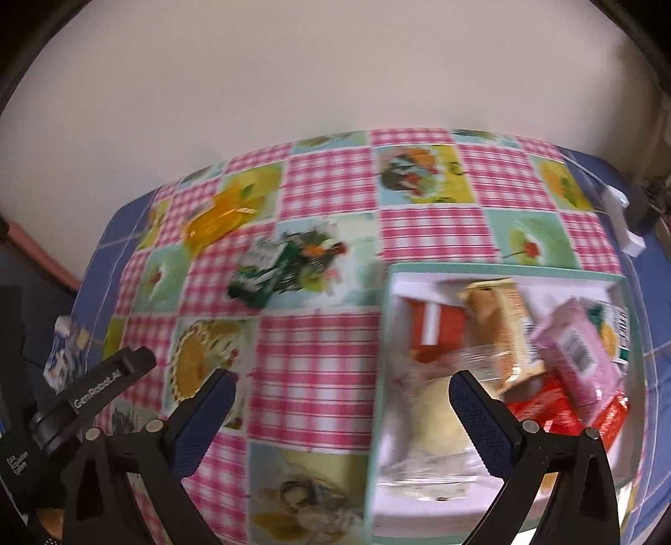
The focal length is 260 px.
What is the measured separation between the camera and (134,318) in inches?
11.65

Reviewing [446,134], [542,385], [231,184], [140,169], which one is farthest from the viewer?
[140,169]

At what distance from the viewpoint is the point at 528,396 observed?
13.5cm

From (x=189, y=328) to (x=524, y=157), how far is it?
0.526 meters

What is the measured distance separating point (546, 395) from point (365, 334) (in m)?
0.160

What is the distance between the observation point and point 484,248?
23.9 centimetres

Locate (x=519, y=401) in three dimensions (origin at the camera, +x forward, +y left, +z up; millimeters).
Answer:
(137, -125, -74)

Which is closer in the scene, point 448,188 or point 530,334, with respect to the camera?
point 530,334

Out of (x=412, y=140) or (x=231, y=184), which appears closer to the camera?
(x=412, y=140)

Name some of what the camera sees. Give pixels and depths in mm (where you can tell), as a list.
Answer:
- pink packet (577,352)
- teal-rimmed white box (503,268): 198 mm

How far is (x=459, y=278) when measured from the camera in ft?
0.710

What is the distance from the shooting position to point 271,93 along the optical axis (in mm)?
293

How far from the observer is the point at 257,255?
0.846 ft

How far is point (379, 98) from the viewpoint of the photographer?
0.299 metres

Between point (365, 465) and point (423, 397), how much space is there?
0.089m

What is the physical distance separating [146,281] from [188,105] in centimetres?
30.5

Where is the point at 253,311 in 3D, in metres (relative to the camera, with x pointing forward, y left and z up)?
(0.260, 0.090, -0.017)

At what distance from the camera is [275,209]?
0.317 metres
